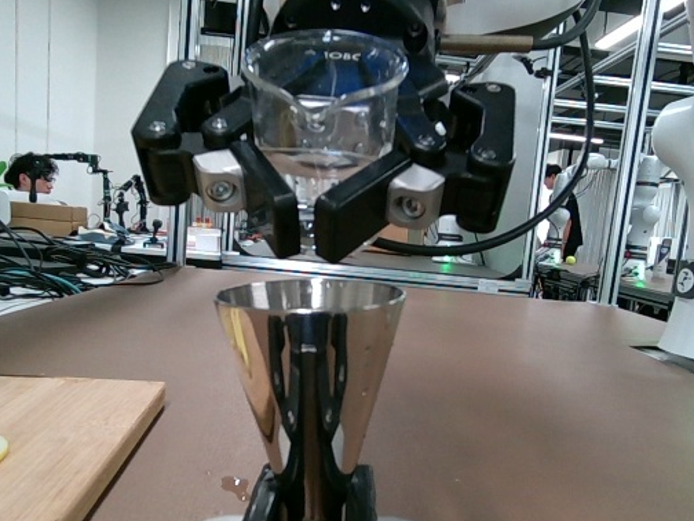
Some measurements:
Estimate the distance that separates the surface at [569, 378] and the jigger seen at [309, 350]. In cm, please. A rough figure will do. about 60 cm
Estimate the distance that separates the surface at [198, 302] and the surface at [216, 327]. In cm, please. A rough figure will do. about 19 cm
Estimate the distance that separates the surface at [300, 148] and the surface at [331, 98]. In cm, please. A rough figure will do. about 2 cm
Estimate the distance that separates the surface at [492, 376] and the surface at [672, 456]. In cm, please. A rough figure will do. about 22 cm
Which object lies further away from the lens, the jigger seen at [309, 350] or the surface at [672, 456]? the surface at [672, 456]
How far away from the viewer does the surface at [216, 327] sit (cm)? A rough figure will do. about 73 cm
